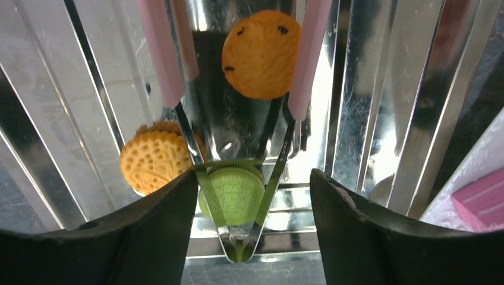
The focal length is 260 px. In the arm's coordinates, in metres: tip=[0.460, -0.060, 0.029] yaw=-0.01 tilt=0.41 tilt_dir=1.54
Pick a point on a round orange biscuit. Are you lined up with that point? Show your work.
Round orange biscuit: pixel (261, 44)
Where the gripper would land: (252, 161)
Offset right in the image ≈ 0.005 m
Offset up in the image ≈ 0.072 m
Image right, in the arm's axes = (cos(yaw), sin(yaw)) = (cos(-0.01), sin(-0.01)) = (1.000, -0.010)
Image up, in the arm's axes = (-sin(yaw), cos(yaw)) = (0.010, 1.000)
Move = offset right × image right + offset up × image up = 0.005 × (1.000, -0.010) + 0.072 × (0.010, 1.000) = (0.006, 0.072) m
Goal = tip + move = (0.460, -0.060) + (0.006, 0.072) = (0.466, 0.012) m
Length of the move = √(0.006² + 0.072²) = 0.072 m
Lined up (within 0.02 m)? 0.072 ≥ 0.02, so no
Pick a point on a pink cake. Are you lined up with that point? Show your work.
Pink cake: pixel (478, 199)
Where the gripper would land: (252, 161)
Offset right in the image ≈ 0.142 m
Offset up in the image ≈ -0.020 m
Image right, in the arm's axes = (cos(yaw), sin(yaw)) = (cos(-0.01), sin(-0.01)) = (1.000, -0.010)
Image up, in the arm's axes = (-sin(yaw), cos(yaw)) = (0.010, 1.000)
Move = offset right × image right + offset up × image up = 0.142 × (1.000, -0.010) + (-0.020) × (0.010, 1.000) = (0.142, -0.021) m
Goal = tip + move = (0.460, -0.060) + (0.142, -0.021) = (0.602, -0.081) m
Length of the move = √(0.142² + (-0.021)²) = 0.144 m
Lined up (within 0.02 m)? 0.144 ≥ 0.02, so no
